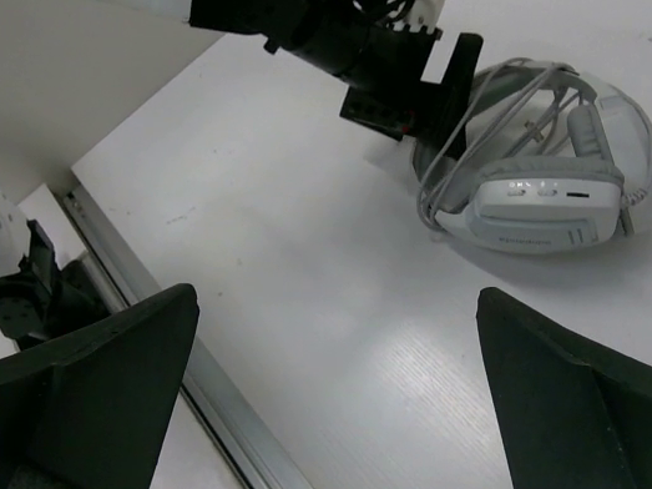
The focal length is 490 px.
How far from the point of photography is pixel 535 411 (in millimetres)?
100

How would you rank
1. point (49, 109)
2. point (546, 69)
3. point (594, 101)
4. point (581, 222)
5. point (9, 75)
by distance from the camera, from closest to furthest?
point (581, 222) → point (594, 101) → point (546, 69) → point (9, 75) → point (49, 109)

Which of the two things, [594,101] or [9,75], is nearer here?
[594,101]

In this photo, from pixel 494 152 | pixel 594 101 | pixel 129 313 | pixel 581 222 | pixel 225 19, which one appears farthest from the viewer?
pixel 494 152

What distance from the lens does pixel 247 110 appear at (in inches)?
26.55

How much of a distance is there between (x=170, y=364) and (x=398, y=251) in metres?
0.358

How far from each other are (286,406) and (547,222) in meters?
0.266

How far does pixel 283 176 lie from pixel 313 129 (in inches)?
2.97

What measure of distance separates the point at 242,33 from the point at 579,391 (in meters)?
0.301

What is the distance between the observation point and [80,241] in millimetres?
648

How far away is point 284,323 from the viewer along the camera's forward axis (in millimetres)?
478

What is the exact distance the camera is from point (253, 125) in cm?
65.1

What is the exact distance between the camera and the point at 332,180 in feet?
1.806

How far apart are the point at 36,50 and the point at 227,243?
15.17 inches

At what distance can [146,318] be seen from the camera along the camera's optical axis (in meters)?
0.118

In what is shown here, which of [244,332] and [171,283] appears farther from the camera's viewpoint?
[171,283]

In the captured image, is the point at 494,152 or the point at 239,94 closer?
the point at 494,152

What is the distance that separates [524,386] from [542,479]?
0.062 feet

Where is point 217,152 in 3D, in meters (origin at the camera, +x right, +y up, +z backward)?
(-0.142, 0.121, -0.651)

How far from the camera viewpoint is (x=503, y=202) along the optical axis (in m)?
0.345

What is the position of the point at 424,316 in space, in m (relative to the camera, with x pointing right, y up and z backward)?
(0.087, -0.063, -0.428)

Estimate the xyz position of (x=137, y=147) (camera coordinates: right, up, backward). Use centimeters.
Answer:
(-27.3, 14.1, -72.3)

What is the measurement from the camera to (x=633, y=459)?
0.064 metres
